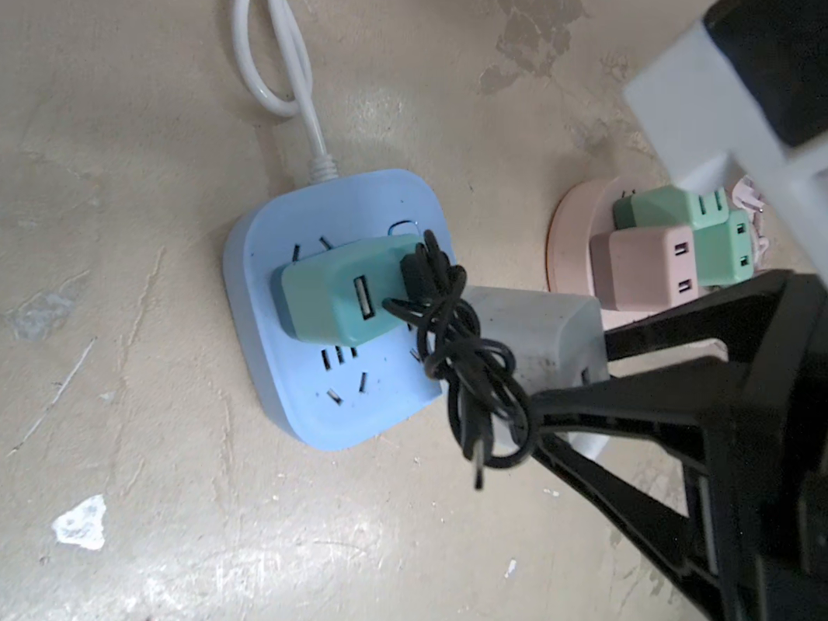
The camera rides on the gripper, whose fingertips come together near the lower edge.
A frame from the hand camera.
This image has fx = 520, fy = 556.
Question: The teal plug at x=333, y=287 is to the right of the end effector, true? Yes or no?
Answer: No.

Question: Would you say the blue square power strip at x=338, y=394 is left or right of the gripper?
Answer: Left.

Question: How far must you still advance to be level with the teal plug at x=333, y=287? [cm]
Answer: About 9.3 centimeters.

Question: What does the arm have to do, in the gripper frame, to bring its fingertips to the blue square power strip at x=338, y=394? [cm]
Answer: 2.2 centimeters left, then 3.9 centimeters down, then 10.9 centimeters forward.

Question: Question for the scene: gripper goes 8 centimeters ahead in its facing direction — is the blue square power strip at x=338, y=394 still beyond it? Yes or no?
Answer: Yes.

